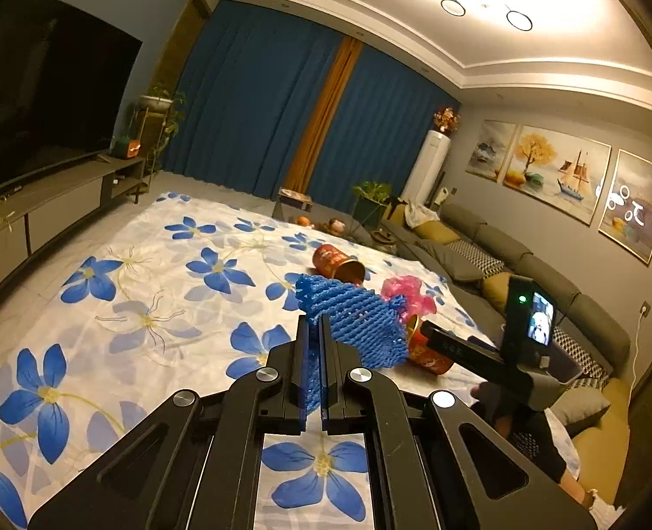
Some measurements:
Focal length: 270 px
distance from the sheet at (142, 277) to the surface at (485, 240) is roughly 264.8cm
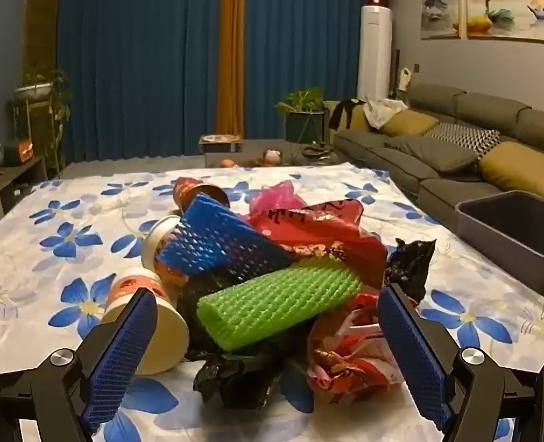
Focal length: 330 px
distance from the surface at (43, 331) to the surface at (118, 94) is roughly 316.5cm
